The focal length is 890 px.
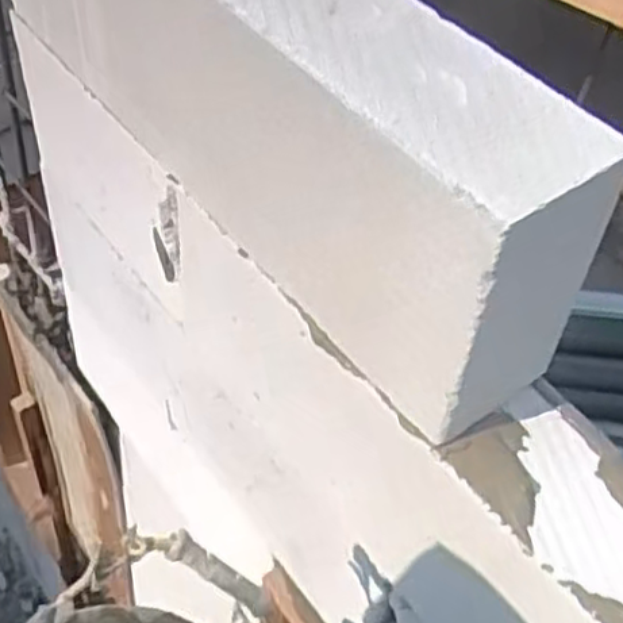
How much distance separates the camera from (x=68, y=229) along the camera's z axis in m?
1.085

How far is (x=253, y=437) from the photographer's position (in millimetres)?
805

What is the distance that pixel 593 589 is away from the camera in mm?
521

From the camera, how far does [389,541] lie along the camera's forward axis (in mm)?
858

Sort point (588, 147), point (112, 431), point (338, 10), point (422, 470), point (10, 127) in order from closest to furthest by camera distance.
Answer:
point (588, 147) → point (338, 10) → point (422, 470) → point (10, 127) → point (112, 431)

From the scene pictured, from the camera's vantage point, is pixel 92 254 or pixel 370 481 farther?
pixel 92 254

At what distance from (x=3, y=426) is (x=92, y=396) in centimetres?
129.2

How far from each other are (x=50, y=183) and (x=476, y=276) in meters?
0.732

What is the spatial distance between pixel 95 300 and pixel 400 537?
0.516 metres

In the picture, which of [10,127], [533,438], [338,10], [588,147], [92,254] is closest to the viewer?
[588,147]

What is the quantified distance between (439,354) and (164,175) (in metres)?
0.316

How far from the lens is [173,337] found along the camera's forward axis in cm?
89.5

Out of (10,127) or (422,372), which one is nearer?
(422,372)

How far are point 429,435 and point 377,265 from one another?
0.356 ft

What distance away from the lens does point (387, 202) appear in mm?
490

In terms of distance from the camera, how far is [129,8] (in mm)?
657

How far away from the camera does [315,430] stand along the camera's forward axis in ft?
2.785

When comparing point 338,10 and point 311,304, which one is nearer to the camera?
point 338,10

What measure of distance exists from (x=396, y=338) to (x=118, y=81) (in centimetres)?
37.3

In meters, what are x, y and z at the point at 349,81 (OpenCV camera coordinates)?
(0.020, -0.124, 0.469)

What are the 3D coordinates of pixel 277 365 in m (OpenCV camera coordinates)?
(-0.031, 0.048, 0.819)

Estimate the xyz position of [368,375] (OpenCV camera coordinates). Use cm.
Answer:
(3.7, 4.1, 58.8)

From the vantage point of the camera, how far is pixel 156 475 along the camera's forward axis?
1.274 m
